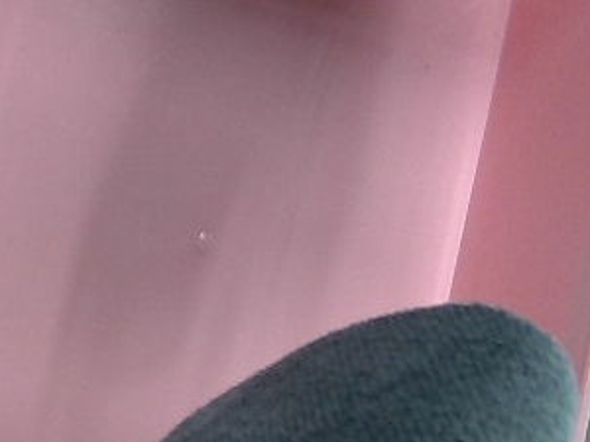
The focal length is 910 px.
**Pixel (x=337, y=252) and pixel (x=4, y=236): distance? [m] Roughly is fine.**
Somewhere around 0.14 meters.

**Guess how far pixel (x=555, y=130) is from the lens. [m] Roughly is fine.**
It's about 0.38 meters away.

**Checking: how far is pixel (x=252, y=232) from my camera right now? [m] Roughly is fine.**
Its depth is about 0.39 meters.

**Determine the distance from pixel (x=311, y=299) to pixel (x=555, y=130). [m] Roughly is fine.**
The distance is about 0.12 meters.

**So how far away from us is pixel (x=337, y=252) in this picture? [m] Roughly is fine.**
Its depth is about 0.40 meters.

**Determine the distance from pixel (x=370, y=18) to pixel (x=252, y=232). [m] Roughly is fine.**
0.11 meters

